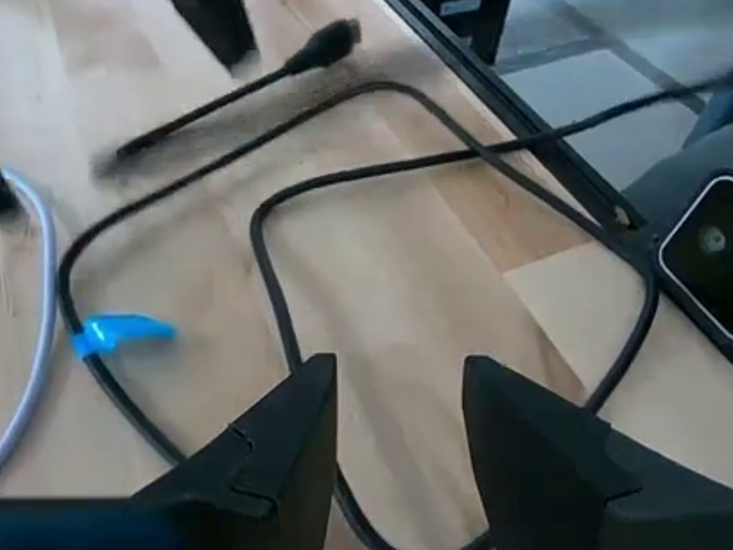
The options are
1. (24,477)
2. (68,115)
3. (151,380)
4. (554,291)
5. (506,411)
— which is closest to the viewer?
(506,411)

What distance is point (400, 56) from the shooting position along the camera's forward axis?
33.0cm

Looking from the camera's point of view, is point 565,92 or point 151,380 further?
point 565,92

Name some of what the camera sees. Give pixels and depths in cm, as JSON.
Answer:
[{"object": "plug", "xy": [325, 43], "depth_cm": 32.1}, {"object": "blue tag", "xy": [122, 330], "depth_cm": 19.0}]

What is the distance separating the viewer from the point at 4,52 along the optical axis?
309 mm

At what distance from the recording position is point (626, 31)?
1.576 metres

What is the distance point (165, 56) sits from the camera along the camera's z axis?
0.315m

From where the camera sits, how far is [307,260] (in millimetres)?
229

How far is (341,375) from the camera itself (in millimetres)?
197

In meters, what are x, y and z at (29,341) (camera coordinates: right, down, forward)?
(-0.117, 0.023, 0.197)

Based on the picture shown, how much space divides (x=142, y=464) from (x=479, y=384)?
4.84 inches

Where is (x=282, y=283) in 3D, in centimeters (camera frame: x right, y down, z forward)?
(-3.2, 0.3, 22.1)

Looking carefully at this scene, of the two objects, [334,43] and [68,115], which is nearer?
[68,115]

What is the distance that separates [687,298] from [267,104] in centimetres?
20.7

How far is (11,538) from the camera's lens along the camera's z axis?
1.35 inches

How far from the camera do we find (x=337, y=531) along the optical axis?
165 millimetres

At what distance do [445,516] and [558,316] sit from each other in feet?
0.291
